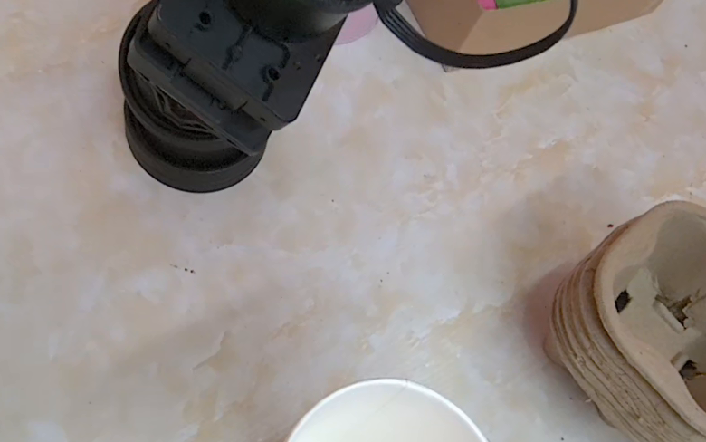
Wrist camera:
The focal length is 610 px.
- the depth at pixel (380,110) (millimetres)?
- 423 mm
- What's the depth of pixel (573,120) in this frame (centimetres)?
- 46.9 cm
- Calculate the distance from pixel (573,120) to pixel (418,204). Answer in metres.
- 0.146 m
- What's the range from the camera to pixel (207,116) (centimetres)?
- 23.6 cm
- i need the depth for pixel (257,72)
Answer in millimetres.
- 225 mm
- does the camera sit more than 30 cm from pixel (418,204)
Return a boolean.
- True
